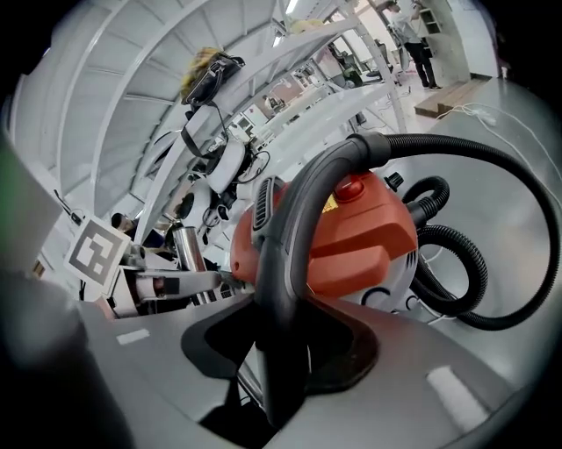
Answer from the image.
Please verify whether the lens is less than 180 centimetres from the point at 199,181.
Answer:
Yes
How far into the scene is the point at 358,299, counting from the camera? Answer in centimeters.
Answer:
The distance from the camera to the point at 358,299 comes out to 14.3 centimetres.
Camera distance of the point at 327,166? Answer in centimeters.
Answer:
In this image, the depth of the point at 327,166 is roughly 11.6 centimetres.
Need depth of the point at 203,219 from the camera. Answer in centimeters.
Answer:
The camera sees the point at 203,219 at a depth of 70.3 centimetres.
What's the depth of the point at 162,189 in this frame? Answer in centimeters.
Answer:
The estimated depth of the point at 162,189 from the camera is 52.2 centimetres.
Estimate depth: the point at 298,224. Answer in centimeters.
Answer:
The camera is separated from the point at 298,224 by 10.2 centimetres.
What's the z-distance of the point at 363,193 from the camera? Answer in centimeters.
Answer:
Seen from the camera, the point at 363,193 lies at a depth of 13.4 centimetres.
